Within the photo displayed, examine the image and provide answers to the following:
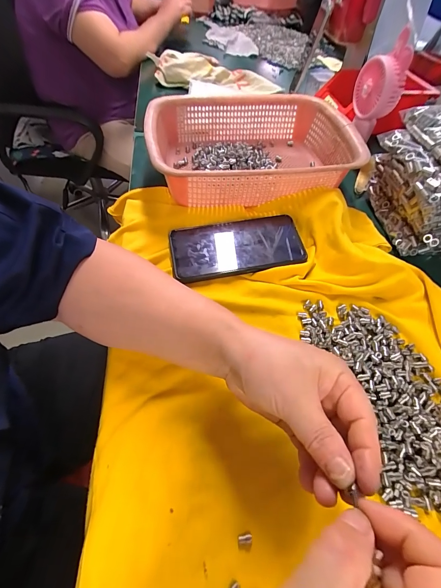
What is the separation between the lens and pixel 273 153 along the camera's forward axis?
0.491 meters

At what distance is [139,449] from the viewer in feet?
0.763

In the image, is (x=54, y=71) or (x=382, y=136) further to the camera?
(x=54, y=71)

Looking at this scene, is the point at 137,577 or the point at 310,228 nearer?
the point at 137,577

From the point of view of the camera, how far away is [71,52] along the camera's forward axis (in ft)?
2.472

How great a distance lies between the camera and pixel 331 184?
0.385 metres

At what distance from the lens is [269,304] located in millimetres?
326

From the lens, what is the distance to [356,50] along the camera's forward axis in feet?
1.872

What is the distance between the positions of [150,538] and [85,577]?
0.149 feet

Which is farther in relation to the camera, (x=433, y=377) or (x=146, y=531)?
(x=433, y=377)

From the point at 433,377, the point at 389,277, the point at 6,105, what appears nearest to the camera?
the point at 433,377

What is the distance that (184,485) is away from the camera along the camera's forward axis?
0.732 feet

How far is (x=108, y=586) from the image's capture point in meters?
0.189

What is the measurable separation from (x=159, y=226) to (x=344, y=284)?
242 mm

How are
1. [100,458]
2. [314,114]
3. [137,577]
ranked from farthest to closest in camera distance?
[314,114] > [100,458] > [137,577]

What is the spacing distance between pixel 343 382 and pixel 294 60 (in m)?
0.922

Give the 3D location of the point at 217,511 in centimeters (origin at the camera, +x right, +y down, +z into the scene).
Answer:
(-0.3, 16.4, 21.5)

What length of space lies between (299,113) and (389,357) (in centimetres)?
42.2

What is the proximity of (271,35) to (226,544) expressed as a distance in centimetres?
117.6

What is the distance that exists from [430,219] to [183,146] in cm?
38.5

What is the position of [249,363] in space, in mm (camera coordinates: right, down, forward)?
(20, 47, 194)

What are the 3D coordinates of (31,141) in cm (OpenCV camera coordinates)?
(-67.6, -54.3, 101.7)

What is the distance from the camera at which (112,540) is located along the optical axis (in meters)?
0.203
